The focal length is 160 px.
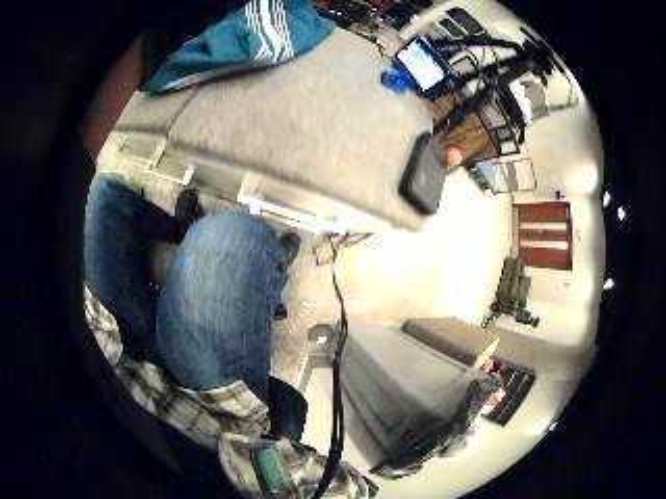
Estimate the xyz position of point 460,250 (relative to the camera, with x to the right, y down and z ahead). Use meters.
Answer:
(1.177, 0.098, 1.257)

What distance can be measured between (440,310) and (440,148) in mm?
1460

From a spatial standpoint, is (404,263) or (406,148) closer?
(406,148)

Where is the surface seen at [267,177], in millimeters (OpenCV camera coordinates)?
(-80, -72, 162)

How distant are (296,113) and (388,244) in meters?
0.940

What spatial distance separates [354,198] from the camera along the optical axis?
188 mm

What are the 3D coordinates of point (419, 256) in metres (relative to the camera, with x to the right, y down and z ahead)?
(0.599, 0.121, 1.075)

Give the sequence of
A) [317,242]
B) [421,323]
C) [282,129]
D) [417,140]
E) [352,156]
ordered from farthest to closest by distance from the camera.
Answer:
[421,323] > [317,242] > [417,140] > [352,156] > [282,129]

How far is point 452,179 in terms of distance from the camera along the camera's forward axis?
3.988 ft

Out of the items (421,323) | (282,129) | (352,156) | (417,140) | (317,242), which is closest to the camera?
(282,129)

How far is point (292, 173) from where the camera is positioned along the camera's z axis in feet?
0.511

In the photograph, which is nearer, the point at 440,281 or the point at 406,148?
the point at 406,148

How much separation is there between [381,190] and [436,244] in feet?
3.900

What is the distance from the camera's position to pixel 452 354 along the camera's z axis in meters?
0.697

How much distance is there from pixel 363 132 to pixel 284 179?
0.429 ft

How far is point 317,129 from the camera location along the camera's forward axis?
0.164 m

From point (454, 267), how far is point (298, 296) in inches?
53.68

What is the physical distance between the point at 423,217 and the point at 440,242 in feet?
3.781

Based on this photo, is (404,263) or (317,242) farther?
(404,263)

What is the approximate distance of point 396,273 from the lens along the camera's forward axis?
1.012 meters

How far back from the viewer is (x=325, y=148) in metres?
0.169

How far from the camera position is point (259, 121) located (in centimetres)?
13.6

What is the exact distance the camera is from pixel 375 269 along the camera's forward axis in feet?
3.192
